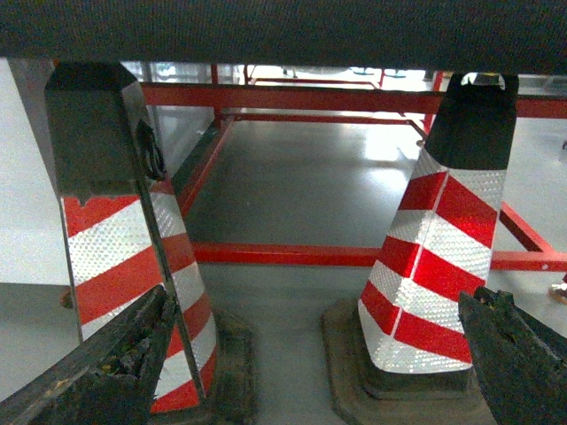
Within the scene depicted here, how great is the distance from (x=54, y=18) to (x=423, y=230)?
542 mm

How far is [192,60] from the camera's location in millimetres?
152

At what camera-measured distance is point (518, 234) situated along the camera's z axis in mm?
1085

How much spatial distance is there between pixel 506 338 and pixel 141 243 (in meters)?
0.448

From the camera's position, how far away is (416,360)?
0.675 meters

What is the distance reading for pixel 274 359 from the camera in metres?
0.818

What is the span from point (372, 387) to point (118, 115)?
2.159 feet

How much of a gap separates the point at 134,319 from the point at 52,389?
30 millimetres

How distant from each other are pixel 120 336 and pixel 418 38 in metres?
0.144

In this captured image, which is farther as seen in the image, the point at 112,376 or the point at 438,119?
the point at 438,119

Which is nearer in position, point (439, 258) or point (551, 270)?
point (439, 258)

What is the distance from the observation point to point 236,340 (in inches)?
31.11

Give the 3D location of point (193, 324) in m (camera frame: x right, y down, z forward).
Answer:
(-0.158, 0.168, 0.577)

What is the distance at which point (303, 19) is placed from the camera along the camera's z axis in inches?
5.26

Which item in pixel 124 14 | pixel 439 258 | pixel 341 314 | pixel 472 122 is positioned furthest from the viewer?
pixel 341 314

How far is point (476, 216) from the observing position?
559 millimetres

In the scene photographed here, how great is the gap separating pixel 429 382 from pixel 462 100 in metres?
0.535

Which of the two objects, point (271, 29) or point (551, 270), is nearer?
point (271, 29)

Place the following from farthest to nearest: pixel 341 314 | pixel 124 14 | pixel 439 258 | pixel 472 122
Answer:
pixel 341 314
pixel 439 258
pixel 472 122
pixel 124 14

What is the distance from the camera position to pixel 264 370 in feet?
2.600

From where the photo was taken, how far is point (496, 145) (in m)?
0.518

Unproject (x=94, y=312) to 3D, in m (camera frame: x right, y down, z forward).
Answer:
(-0.270, 0.127, 0.488)

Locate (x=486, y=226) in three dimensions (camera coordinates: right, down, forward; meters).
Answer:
(0.310, 0.009, 0.567)
